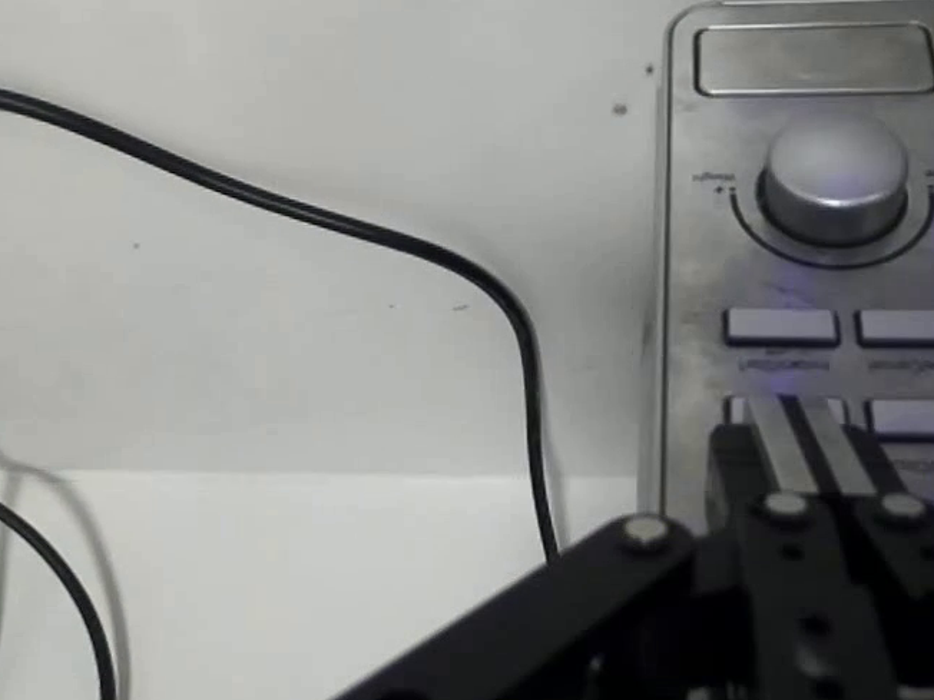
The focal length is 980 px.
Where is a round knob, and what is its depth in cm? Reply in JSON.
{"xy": [835, 173], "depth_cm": 21.1}
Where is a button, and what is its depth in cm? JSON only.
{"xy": [759, 327], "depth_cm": 20.0}
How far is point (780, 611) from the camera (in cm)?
9.9
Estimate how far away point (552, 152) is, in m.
0.334
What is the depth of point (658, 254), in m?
0.217
